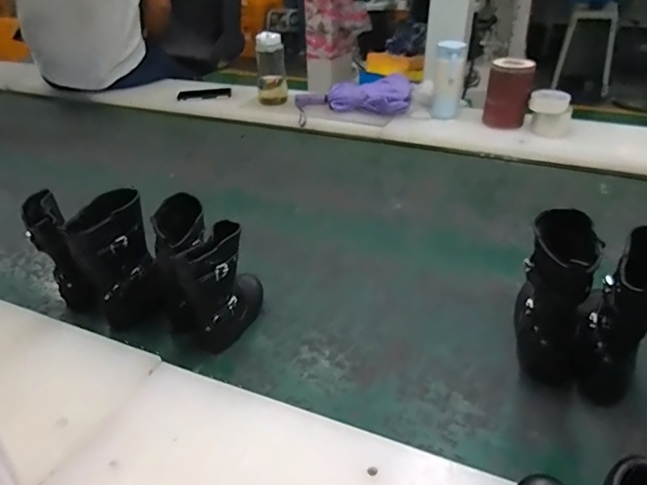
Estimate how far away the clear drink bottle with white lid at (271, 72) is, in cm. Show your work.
Opposite edges: (269, 31), (273, 105)
Real size ~ 20.9 cm
Apparent size = sqrt((273 - 269)**2 + (105 - 31)**2) = 74 px
Focal length ~ 490 px
Distance from the camera = focal length * real size / apparent size = 490 * 20.9 / 74 = 138.4 cm
